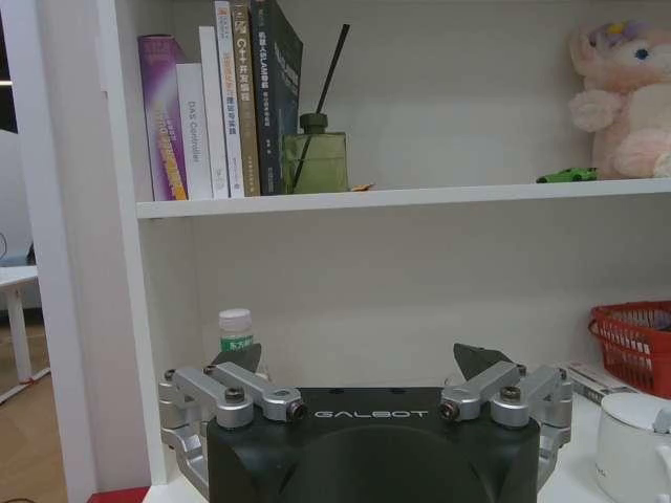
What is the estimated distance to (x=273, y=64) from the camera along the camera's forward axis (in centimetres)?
51.8

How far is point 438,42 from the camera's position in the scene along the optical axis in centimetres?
71.5

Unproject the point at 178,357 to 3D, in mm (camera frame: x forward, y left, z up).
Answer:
(592, 228, -144)

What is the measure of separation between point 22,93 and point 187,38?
27.7 centimetres

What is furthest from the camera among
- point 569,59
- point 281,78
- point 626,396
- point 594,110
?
point 569,59

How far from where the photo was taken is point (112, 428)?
748 millimetres

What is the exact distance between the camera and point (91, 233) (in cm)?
70.6

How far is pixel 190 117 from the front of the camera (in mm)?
517

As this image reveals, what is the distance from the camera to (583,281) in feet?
2.609

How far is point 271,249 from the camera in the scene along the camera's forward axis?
0.730 metres

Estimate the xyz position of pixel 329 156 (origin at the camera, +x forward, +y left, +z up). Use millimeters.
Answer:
(596, 11, 146)

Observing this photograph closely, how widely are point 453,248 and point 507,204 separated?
0.124m

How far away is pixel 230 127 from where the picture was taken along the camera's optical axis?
0.517 meters

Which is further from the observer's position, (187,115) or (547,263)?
(547,263)

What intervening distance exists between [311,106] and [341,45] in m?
0.131

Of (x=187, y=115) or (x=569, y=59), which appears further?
(x=569, y=59)

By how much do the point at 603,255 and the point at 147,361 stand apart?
2.659 feet

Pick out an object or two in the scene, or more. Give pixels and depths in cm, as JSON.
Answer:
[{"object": "mug", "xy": [628, 445], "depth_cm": 42.7}, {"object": "green diffuser jar", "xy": [316, 158], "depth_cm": 59.6}, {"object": "bottle", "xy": [236, 331], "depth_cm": 51.5}]
